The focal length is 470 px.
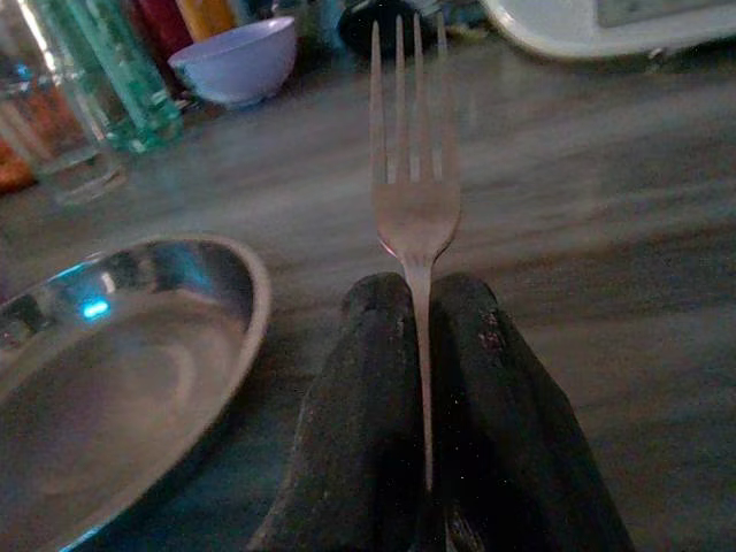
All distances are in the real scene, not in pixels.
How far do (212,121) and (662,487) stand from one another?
0.462 metres

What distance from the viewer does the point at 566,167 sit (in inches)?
8.72

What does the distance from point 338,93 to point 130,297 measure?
291mm

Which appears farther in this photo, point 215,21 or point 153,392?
point 215,21

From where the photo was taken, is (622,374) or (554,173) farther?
(554,173)

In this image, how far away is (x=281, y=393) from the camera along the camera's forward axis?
149 mm

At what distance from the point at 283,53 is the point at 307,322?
1.223 feet

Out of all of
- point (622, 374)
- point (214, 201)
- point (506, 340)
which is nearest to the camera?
point (506, 340)

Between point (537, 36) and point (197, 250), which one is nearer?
point (197, 250)

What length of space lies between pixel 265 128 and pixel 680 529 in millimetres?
387

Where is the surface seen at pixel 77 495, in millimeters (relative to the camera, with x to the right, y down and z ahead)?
(-89, 69, 142)

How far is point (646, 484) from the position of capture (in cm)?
10.2

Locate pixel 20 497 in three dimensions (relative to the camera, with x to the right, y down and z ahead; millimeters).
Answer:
(-110, 73, 148)

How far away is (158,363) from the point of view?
0.178 metres

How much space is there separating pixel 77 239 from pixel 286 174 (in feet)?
0.487

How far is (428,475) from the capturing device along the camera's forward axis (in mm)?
68

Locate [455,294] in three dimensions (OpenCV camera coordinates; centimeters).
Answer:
(1.6, 0.5, 8.5)

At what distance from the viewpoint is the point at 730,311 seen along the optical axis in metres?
0.133

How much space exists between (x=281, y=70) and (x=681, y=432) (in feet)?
1.502

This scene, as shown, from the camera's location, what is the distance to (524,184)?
21.9 cm

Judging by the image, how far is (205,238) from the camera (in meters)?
0.193

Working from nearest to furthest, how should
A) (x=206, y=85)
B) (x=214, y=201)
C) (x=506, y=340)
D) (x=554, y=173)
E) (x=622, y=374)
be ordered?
(x=506, y=340) → (x=622, y=374) → (x=554, y=173) → (x=214, y=201) → (x=206, y=85)

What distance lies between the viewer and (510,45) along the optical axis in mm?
409
